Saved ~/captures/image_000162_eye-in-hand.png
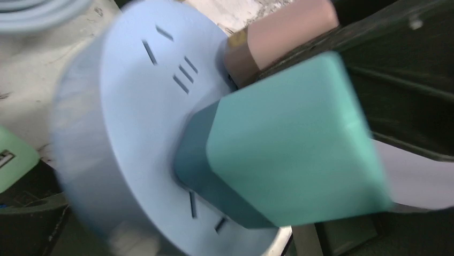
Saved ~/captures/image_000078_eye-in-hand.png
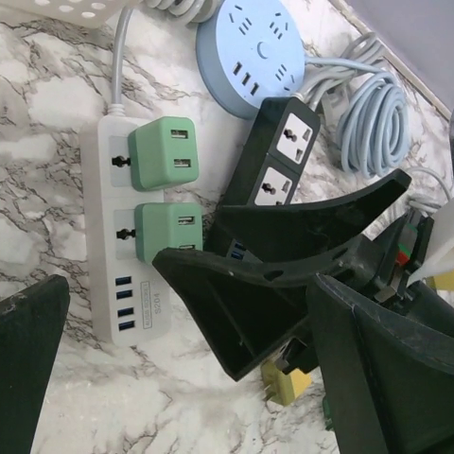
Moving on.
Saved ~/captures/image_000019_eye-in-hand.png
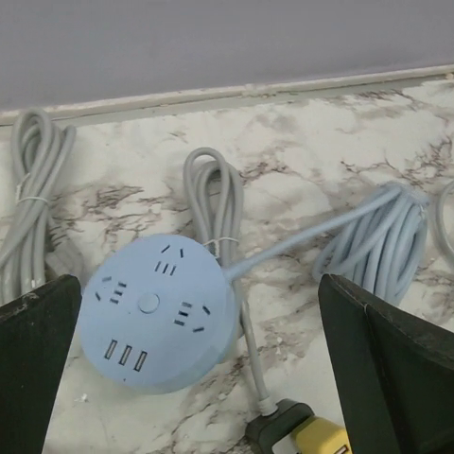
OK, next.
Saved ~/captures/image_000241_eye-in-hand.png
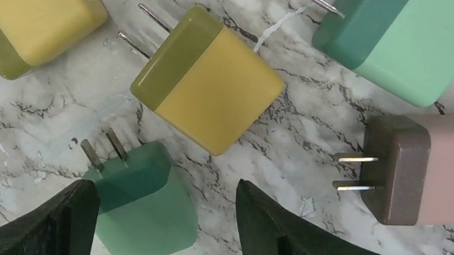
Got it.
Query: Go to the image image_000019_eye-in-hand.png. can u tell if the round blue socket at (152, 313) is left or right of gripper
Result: Left for the round blue socket at (152, 313).
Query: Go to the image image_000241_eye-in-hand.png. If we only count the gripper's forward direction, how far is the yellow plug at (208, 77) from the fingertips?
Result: Roughly 23 mm ahead of the tips.
